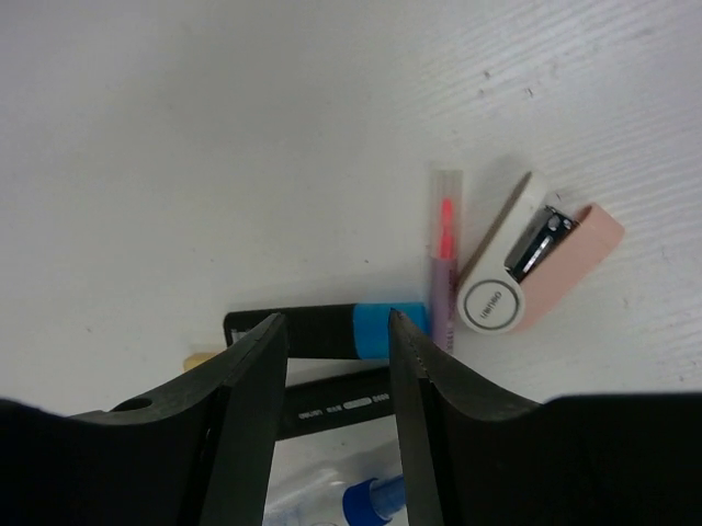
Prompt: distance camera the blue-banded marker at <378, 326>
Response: I'd say 19.9 cm.

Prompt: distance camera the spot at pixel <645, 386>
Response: I'd say 18.7 cm.

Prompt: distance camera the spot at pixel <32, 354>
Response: I'd say 28.2 cm.

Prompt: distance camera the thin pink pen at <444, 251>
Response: I'd say 19.4 cm.

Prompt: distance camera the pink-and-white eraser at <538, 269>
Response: I'd say 16.6 cm.

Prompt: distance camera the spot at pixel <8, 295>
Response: I'd say 27.7 cm.

